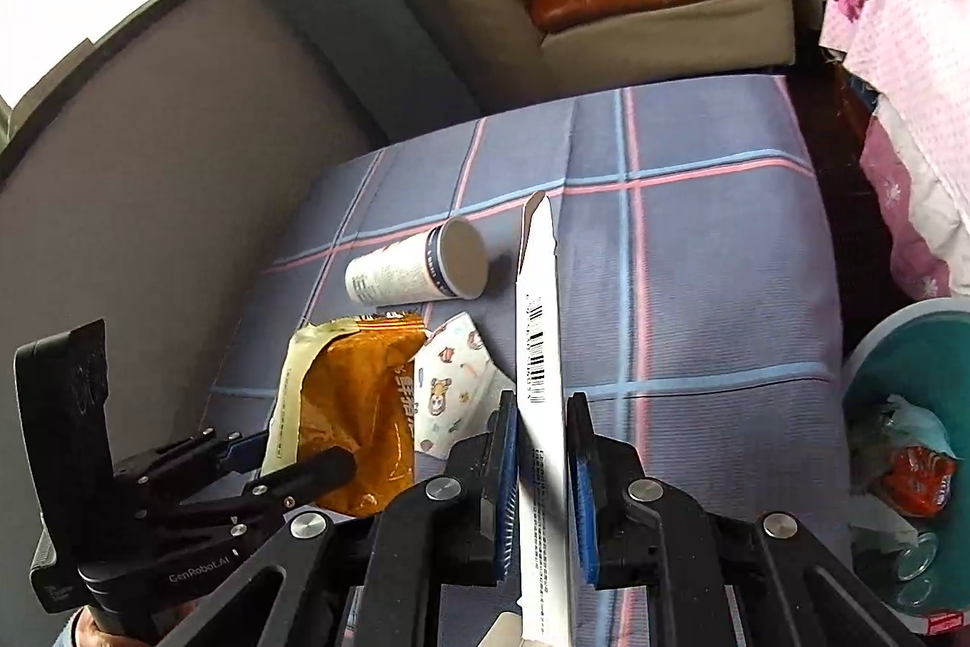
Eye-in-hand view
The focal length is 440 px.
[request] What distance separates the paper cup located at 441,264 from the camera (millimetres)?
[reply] ~279 mm.
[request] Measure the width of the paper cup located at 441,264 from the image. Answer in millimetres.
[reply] ~47 mm.
